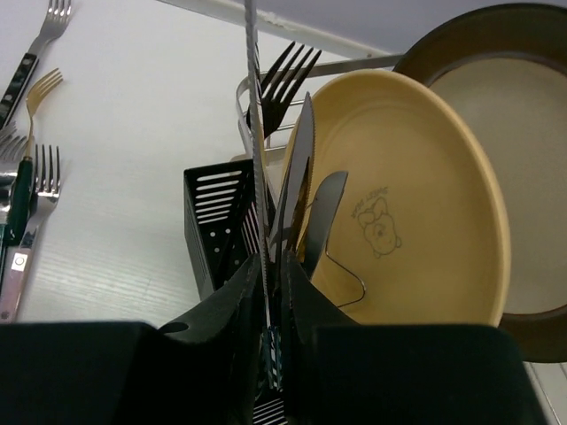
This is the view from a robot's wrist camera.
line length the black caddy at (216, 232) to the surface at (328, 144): 12.3 centimetres.
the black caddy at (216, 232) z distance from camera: 30.9 centimetres.
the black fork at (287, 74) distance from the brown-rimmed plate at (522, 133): 14.8 centimetres.
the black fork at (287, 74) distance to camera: 19.5 centimetres.
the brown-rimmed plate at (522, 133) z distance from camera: 21.2 centimetres.
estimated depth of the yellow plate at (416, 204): 20.9 centimetres.
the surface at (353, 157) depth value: 25.1 centimetres.
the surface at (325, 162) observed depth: 27.2 centimetres.
